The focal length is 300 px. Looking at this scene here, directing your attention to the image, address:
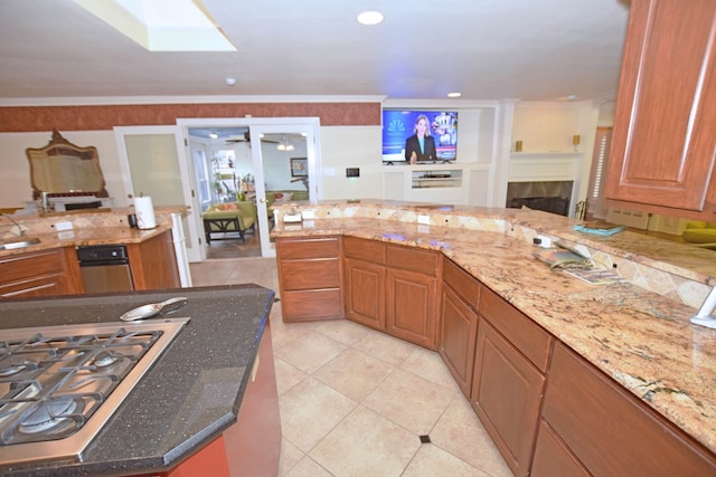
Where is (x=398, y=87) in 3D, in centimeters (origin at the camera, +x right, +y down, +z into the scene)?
(56, -205, 413)

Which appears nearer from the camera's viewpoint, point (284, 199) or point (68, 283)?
point (68, 283)

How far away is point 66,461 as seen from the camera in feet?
1.74

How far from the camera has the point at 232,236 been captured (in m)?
6.57

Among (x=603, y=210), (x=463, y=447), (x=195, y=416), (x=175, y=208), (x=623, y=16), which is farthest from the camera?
(x=603, y=210)

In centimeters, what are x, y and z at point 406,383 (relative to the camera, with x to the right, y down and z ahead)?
(32, 96, 200)

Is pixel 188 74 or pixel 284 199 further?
pixel 284 199

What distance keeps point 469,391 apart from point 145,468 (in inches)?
65.0

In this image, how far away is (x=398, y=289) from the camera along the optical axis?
2.32 meters

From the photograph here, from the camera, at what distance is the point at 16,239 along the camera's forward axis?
94.6 inches

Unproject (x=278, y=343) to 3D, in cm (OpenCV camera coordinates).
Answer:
(-65, 86, 249)

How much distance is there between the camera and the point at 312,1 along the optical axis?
1.89 metres

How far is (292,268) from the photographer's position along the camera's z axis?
8.73 feet

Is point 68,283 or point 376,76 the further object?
point 376,76

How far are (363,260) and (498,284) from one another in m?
1.24

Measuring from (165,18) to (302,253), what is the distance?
7.51 ft

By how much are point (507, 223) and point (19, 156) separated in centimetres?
622

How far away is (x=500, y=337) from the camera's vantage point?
4.59ft

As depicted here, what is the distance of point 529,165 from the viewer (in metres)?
5.45

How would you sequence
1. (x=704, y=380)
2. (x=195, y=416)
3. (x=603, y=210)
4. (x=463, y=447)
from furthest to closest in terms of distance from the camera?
1. (x=603, y=210)
2. (x=463, y=447)
3. (x=704, y=380)
4. (x=195, y=416)

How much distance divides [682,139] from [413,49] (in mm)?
2312

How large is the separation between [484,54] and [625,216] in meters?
5.48

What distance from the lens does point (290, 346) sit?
244 centimetres
